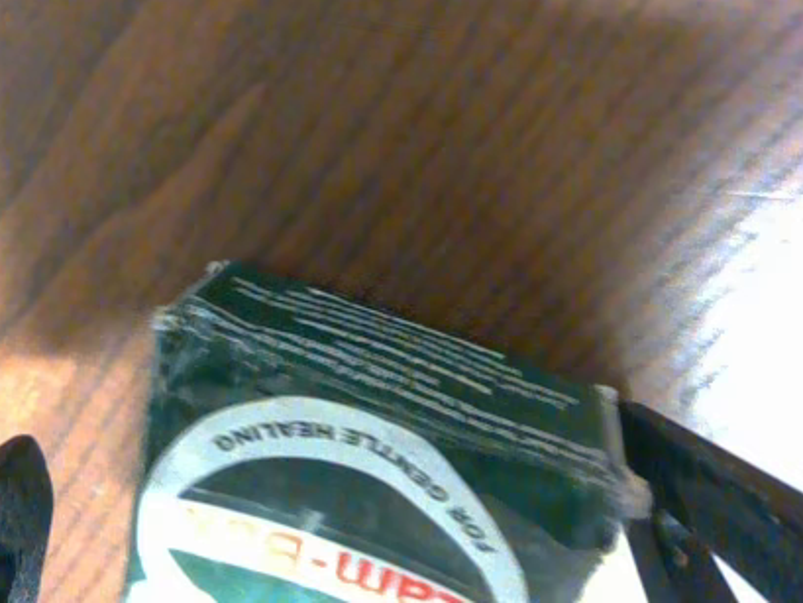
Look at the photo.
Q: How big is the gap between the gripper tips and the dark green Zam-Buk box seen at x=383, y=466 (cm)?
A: 1.9 centimeters
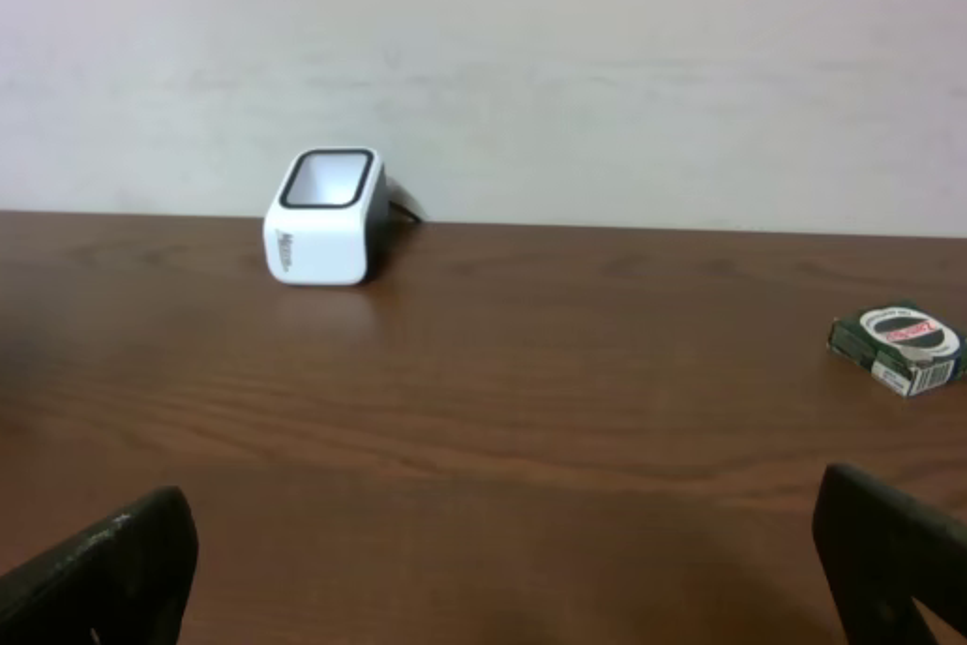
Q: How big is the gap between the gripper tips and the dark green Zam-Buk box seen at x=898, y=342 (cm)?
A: 39.3 centimeters
